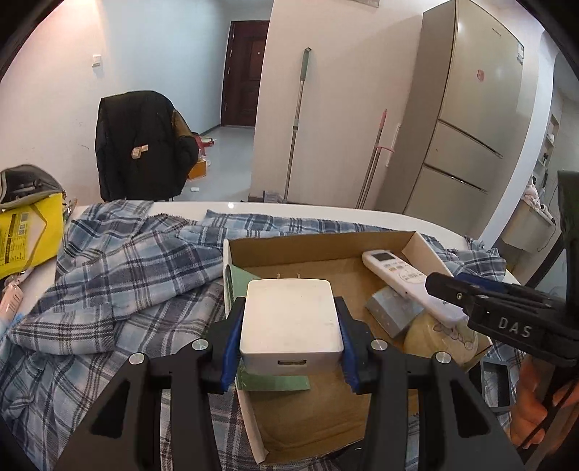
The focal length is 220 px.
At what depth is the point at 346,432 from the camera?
0.118 metres

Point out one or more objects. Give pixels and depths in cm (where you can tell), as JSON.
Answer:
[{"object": "fridge", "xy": [478, 109]}, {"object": "white plug-in charger", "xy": [291, 319], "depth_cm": 9.6}, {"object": "black jacket", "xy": [141, 145], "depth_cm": 90.8}, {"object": "yellow bag", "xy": [29, 232]}, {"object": "open cardboard box", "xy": [326, 243], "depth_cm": 23.3}, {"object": "grey-blue box", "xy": [391, 308], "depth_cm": 19.1}]

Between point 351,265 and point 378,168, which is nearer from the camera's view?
point 351,265

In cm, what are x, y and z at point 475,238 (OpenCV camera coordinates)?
(131.2, -4.2, 115.8)

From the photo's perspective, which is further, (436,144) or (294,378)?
(436,144)

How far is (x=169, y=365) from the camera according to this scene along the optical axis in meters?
0.064

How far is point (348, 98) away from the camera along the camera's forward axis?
1.129m

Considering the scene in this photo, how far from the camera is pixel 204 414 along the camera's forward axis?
0.045 m

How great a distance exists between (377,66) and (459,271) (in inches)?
53.76

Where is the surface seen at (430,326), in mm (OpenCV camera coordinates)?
(118, 68, 149)

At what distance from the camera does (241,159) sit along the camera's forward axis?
2416 mm

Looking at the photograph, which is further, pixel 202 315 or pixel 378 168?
pixel 378 168

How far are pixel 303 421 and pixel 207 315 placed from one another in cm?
11.7

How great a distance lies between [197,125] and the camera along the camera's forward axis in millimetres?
2784

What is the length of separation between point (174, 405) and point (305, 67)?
147.9 centimetres

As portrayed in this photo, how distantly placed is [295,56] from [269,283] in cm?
144.7

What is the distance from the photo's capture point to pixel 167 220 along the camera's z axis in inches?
9.92

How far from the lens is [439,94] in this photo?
69.6 cm
